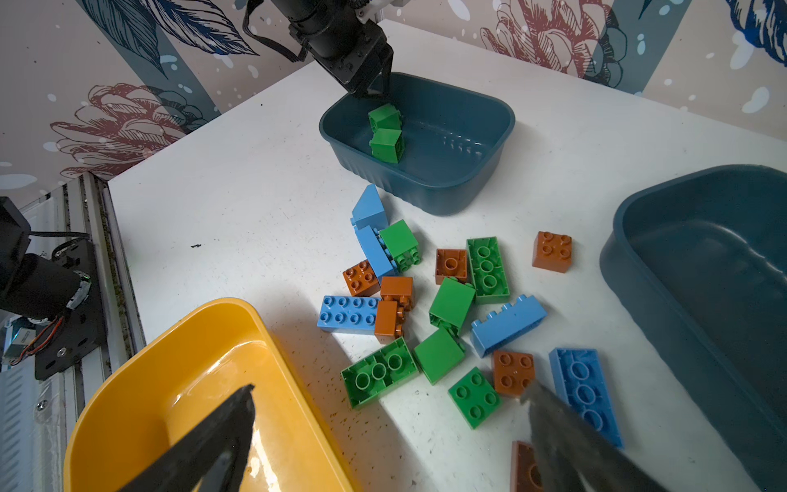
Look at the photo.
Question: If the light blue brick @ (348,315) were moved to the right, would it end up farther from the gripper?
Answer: Nope.

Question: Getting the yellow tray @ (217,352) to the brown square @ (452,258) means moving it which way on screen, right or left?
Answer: Right.

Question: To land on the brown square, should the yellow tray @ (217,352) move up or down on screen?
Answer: Up.

